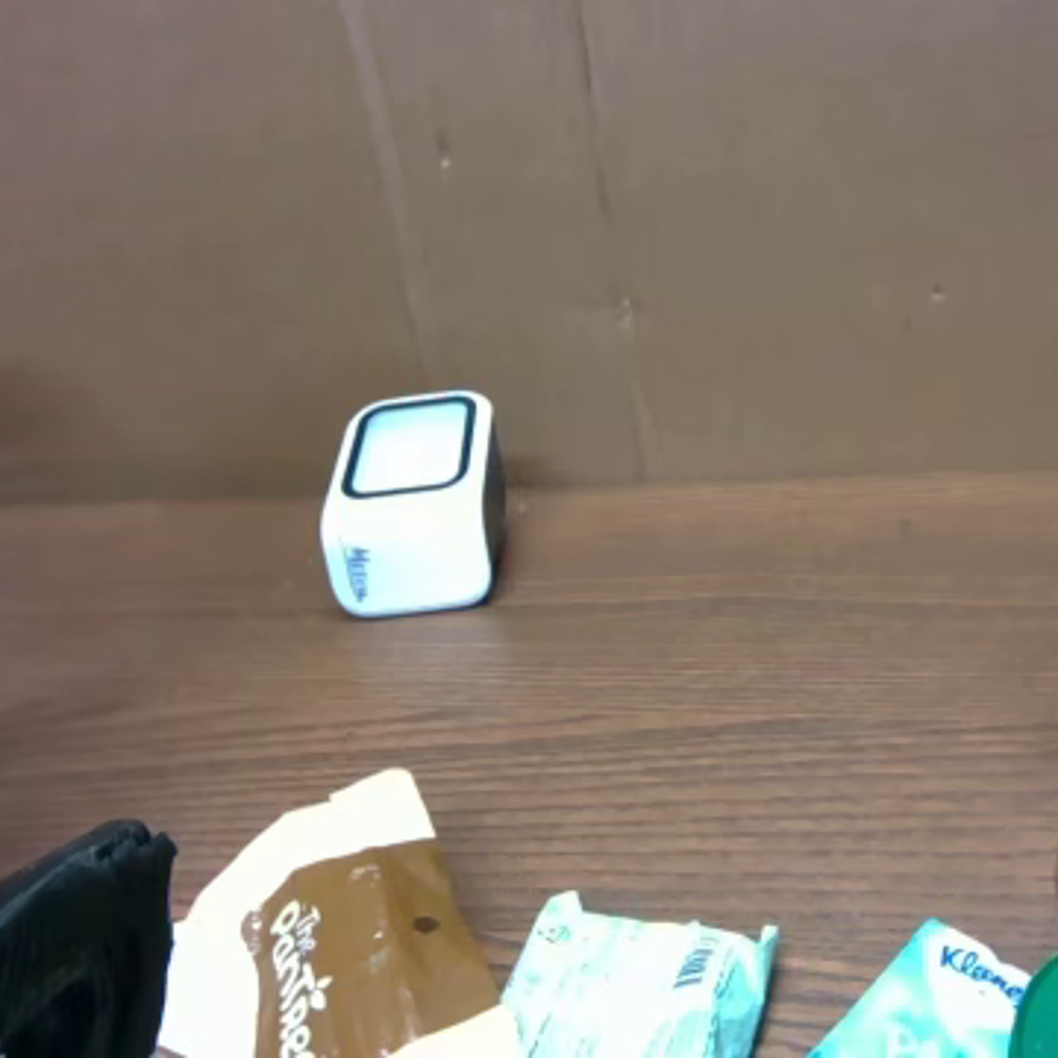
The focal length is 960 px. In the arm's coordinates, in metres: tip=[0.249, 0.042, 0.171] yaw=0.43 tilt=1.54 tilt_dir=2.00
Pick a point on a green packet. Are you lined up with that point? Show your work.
Green packet: at (627, 985)
Where the gripper would land if lowered straight down: below the image
Offset right in the image ≈ -0.031 m
Offset up in the image ≈ 0.114 m
Image right, in the arm's axes = (cos(yaw), sin(yaw)) = (cos(0.43), sin(0.43)) = (0.909, 0.417)
Image up, in the arm's axes = (-sin(yaw), cos(yaw)) = (-0.417, 0.909)
Move = offset right * image right + offset up * image up = -0.031 * (0.909, 0.417) + 0.114 * (-0.417, 0.909) = (-0.076, 0.091) m
New position = tip + move = (0.249, 0.042) + (-0.076, 0.091) = (0.173, 0.133) m
Distance to move = sqrt((-0.076)^2 + 0.091^2) = 0.119 m
Lined up (within 0.02 m)? 0.119 >= 0.02, so no
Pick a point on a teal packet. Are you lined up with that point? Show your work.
Teal packet: at (933, 1012)
Where the gripper would land if lowered straight down: below the image
Offset right in the image ≈ 0.051 m
Offset up in the image ≈ 0.094 m
Image right, in the arm's axes = (cos(yaw), sin(yaw)) = (cos(0.43), sin(0.43)) = (0.909, 0.417)
Image up, in the arm's axes = (-sin(yaw), cos(yaw)) = (-0.417, 0.909)
Move = offset right * image right + offset up * image up = 0.051 * (0.909, 0.417) + 0.094 * (-0.417, 0.909) = (0.007, 0.107) m
New position = tip + move = (0.249, 0.042) + (0.007, 0.107) = (0.256, 0.149) m
Distance to move = sqrt(0.007^2 + 0.107^2) = 0.107 m
Lined up (within 0.02 m)? 0.107 >= 0.02, so no
